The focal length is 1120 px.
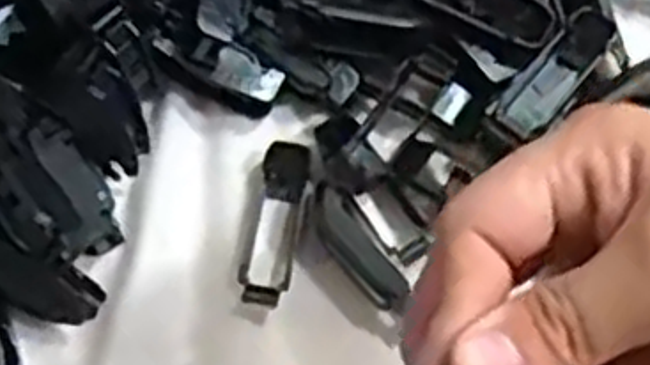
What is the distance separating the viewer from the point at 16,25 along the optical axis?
36.8cm

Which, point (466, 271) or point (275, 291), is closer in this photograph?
point (466, 271)

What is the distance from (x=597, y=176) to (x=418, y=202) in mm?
135

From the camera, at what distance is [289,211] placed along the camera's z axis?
1.262 ft

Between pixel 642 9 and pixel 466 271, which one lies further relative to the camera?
pixel 642 9

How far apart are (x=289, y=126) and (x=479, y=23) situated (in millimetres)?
75

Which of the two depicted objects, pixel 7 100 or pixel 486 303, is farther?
pixel 7 100

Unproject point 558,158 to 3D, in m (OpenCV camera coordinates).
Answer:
(0.052, -0.005, 0.250)

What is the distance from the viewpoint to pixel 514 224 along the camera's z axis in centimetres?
24.8

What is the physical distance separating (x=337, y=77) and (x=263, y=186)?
4.6 cm

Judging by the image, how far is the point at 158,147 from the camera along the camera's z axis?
1.278ft

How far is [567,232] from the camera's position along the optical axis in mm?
250

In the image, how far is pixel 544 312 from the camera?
23.7cm

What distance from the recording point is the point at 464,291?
9.76 inches

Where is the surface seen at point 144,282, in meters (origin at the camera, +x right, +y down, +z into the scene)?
(-0.060, 0.033, 0.376)

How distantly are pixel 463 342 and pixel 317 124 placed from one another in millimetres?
167

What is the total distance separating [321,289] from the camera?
0.375 m

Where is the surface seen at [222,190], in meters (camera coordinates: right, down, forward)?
(-0.035, 0.003, 0.385)

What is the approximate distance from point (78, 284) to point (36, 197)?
3.3 centimetres

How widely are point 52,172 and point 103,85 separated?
0.036m

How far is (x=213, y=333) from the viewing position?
370mm
